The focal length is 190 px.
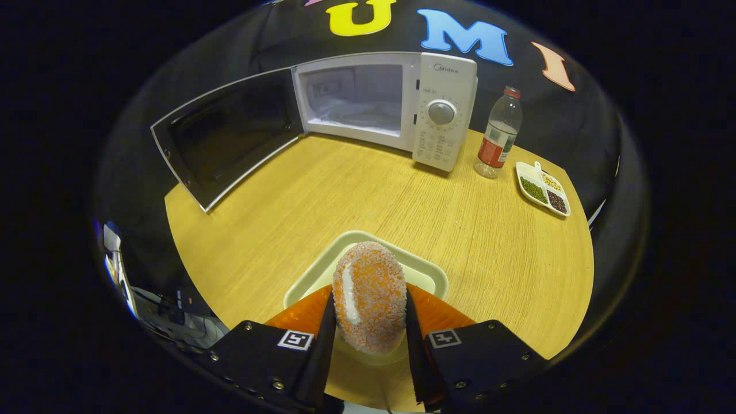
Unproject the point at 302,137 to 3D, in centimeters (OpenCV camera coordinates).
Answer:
(-17.4, -22.0, 42.2)

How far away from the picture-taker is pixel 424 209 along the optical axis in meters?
0.265

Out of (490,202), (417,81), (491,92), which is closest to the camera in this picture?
(417,81)

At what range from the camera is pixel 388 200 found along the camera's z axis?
27.6cm

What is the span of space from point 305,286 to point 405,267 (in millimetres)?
117

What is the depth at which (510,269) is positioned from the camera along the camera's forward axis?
188 millimetres

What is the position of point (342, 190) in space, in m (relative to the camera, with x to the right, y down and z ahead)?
(-0.043, -0.038, 0.292)

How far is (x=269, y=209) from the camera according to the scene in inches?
10.48

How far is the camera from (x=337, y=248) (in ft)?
0.705

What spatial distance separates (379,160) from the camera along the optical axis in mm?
348

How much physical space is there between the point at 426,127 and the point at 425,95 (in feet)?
0.207

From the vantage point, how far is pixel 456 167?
340 mm

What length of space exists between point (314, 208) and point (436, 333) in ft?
0.799

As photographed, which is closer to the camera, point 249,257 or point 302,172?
point 249,257

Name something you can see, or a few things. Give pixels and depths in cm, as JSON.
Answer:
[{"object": "oval food", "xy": [369, 296], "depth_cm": 10.4}, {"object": "microwave", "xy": [397, 109], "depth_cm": 31.0}, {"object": "tray", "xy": [428, 275], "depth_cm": 18.9}]

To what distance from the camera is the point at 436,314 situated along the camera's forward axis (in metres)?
0.090

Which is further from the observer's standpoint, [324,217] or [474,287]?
[324,217]

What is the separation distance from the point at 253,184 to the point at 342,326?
333 millimetres
